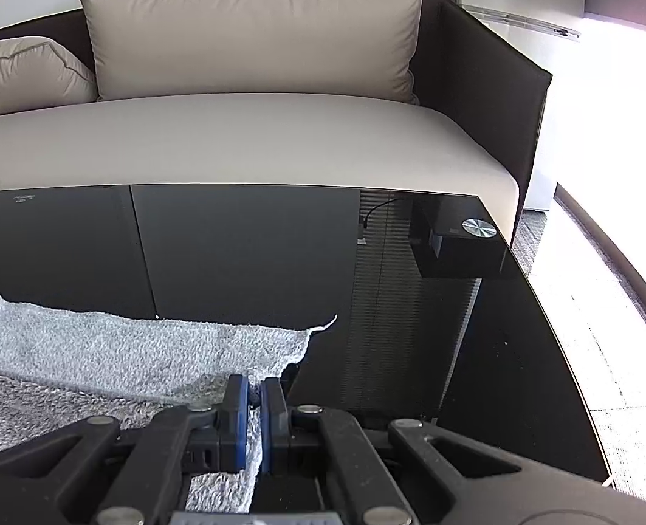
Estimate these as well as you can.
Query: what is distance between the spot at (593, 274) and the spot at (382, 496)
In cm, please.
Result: That's roughly 146.7 centimetres.
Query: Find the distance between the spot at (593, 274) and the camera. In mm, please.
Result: 1252 millimetres.
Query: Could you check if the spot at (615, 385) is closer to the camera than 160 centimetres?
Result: Yep.
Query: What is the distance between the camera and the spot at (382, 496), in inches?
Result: Close to 2.5 inches.
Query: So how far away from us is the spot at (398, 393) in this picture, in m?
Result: About 0.284 metres from the camera.
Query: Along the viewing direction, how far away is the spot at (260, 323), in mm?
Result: Roughly 334 millimetres.
